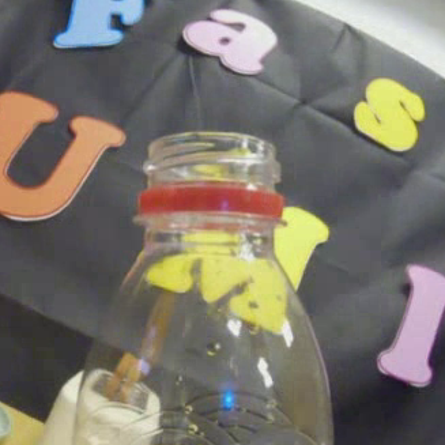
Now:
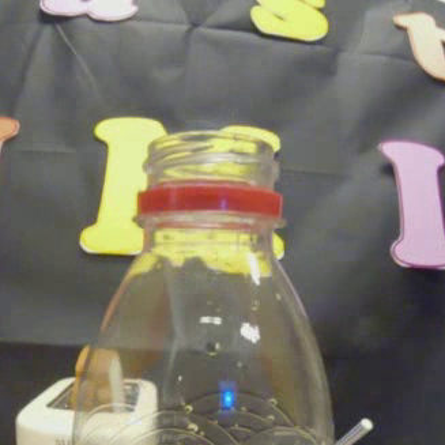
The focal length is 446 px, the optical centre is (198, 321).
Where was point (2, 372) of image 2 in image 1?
[30, 338]
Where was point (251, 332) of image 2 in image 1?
moved
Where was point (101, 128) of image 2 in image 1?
hidden
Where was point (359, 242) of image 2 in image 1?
[356, 342]
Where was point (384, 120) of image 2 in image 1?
[423, 244]
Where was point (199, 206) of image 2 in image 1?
moved
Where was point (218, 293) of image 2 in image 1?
moved
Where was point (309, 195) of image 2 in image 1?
[332, 289]
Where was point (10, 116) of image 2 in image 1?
[120, 127]
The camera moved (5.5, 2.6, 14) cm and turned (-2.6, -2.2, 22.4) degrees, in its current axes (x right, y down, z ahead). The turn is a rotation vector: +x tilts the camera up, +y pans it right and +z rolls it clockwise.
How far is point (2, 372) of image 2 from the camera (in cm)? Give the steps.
Match in image 1: (30, 338)
Lens distortion: too large to triangulate
Depth ≈ 66.6 cm
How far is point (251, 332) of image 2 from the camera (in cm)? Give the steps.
Match in image 1: it moved, so can't triangulate
Depth ≈ 8.6 cm
